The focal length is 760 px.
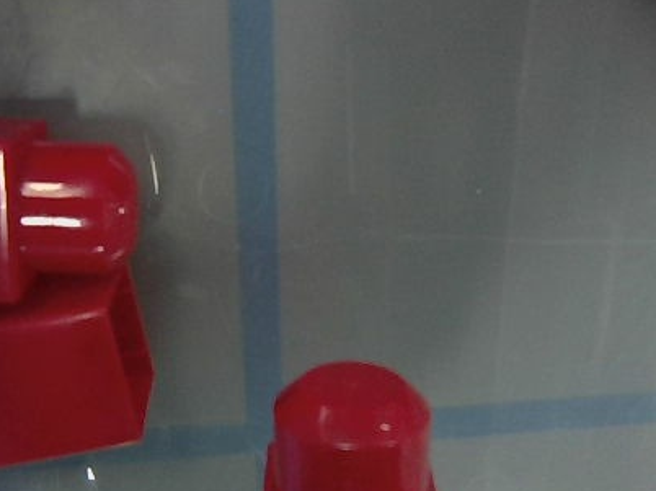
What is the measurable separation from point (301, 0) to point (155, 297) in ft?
0.255

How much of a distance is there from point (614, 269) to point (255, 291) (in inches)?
3.73

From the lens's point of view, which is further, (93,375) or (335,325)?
(335,325)

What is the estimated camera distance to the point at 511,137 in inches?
7.43

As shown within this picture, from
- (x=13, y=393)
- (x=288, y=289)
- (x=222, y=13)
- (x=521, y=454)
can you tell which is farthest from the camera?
(x=521, y=454)

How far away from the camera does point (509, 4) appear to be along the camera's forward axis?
0.589 feet

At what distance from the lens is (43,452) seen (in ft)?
0.487

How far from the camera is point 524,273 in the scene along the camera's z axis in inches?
7.87

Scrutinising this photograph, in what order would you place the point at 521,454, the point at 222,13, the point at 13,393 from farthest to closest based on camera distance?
the point at 521,454 → the point at 222,13 → the point at 13,393

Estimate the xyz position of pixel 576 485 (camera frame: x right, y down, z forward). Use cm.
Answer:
(7.3, 7.0, 22.3)

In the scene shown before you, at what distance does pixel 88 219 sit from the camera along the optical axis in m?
0.145

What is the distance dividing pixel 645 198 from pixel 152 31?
12.9 centimetres

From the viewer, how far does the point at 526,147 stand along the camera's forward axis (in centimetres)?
19.0

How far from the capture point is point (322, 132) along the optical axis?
0.180 m

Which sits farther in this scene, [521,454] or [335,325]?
[521,454]

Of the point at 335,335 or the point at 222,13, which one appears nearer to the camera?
the point at 222,13

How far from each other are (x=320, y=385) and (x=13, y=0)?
0.346 feet

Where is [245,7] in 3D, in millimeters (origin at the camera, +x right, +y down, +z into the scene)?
(-18, -53, 170)

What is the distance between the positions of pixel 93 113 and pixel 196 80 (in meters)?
0.024

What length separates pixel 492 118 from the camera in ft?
0.612

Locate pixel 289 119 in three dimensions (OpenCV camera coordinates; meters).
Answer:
(-0.009, -0.029, 0.178)

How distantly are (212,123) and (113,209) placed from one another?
0.038 m

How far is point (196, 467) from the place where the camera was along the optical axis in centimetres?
20.0
